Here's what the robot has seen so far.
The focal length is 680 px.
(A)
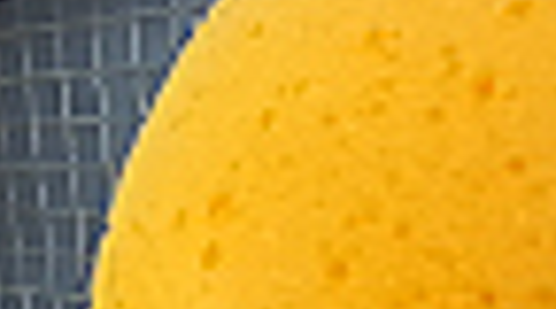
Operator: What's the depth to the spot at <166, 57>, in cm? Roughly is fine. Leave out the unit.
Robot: 67
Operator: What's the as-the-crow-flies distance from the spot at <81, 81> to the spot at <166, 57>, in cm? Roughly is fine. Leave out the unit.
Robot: 12
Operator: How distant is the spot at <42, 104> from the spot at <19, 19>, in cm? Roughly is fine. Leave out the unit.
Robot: 10
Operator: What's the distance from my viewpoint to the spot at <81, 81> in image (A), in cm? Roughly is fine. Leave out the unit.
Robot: 73
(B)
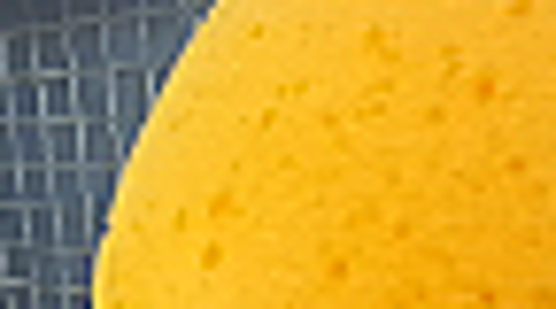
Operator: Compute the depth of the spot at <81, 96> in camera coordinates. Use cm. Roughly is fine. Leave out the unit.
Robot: 75
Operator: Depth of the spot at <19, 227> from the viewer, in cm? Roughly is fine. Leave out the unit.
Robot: 82
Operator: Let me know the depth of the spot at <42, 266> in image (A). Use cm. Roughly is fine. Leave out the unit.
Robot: 79
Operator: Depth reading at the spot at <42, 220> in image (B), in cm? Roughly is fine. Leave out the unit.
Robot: 80
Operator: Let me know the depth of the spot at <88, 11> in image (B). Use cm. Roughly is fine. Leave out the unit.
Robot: 73
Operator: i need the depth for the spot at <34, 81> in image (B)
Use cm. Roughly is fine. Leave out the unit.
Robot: 78
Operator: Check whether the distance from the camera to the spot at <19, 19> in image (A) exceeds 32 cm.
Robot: yes
